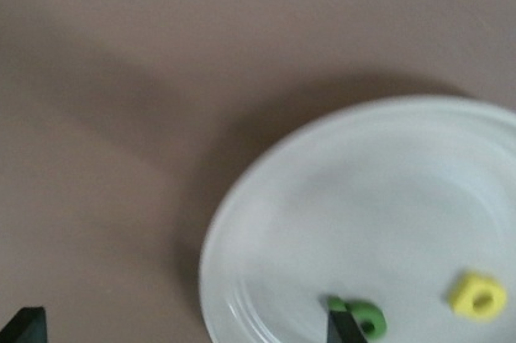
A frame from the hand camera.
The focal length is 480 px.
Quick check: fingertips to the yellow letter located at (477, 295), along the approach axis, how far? 8.3 cm
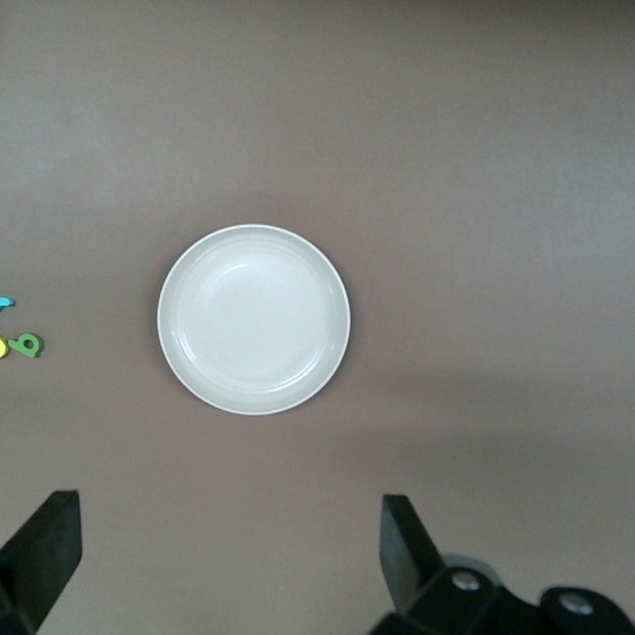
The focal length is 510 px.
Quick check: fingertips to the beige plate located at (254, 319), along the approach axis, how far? 38.7 cm
